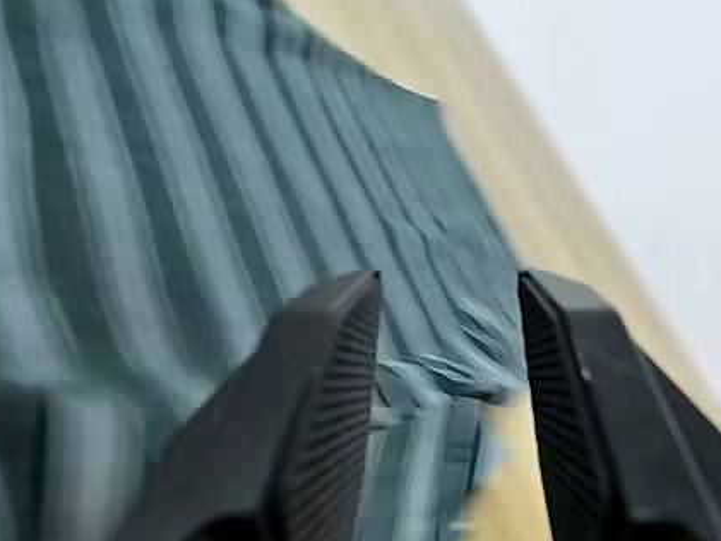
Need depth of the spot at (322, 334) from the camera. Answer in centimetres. 7.2cm
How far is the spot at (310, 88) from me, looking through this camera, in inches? 12.8in
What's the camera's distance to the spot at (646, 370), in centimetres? 6.5cm
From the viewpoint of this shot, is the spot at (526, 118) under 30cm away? no
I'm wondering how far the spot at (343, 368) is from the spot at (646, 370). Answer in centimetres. 4.0cm
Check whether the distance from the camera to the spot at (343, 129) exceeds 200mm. yes
